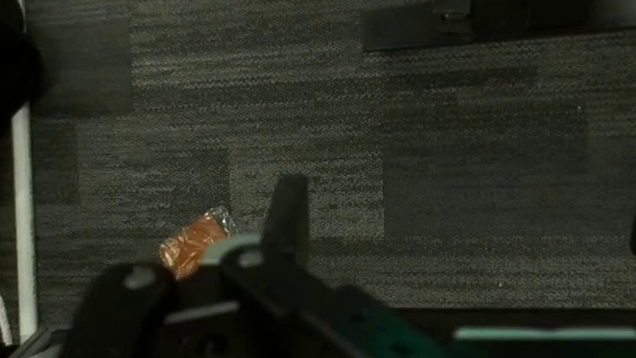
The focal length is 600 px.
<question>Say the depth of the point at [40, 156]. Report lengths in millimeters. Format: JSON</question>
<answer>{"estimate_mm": 1298}</answer>
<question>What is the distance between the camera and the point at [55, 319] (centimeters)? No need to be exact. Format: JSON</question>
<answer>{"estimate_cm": 128}</answer>
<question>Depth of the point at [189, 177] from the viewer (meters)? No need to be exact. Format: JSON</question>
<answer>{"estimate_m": 1.20}</answer>
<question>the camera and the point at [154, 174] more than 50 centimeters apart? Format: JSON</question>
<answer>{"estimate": true}</answer>
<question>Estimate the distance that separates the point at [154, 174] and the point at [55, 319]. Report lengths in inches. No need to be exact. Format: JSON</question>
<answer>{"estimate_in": 15}</answer>
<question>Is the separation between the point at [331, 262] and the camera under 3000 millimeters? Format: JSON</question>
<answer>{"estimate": true}</answer>
